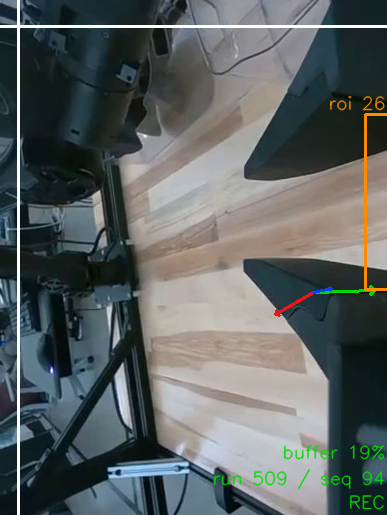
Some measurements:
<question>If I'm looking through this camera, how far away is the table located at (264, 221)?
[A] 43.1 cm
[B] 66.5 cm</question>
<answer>[A] 43.1 cm</answer>
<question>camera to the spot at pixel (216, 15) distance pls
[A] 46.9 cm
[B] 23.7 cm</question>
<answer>[A] 46.9 cm</answer>
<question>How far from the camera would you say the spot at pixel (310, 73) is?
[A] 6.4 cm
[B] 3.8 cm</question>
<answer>[A] 6.4 cm</answer>
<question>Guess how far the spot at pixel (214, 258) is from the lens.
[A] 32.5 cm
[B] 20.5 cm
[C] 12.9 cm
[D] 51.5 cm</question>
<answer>[D] 51.5 cm</answer>
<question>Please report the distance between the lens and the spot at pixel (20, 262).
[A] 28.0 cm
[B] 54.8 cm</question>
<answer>[B] 54.8 cm</answer>
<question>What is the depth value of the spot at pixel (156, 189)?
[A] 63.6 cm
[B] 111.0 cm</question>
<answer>[A] 63.6 cm</answer>
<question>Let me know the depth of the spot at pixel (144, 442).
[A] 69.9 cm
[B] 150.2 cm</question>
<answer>[A] 69.9 cm</answer>
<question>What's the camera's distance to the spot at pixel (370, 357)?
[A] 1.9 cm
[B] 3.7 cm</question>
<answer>[B] 3.7 cm</answer>
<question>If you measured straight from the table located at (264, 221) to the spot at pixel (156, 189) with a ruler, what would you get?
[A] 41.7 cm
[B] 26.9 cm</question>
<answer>[B] 26.9 cm</answer>
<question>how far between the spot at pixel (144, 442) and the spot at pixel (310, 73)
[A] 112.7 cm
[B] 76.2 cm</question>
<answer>[B] 76.2 cm</answer>
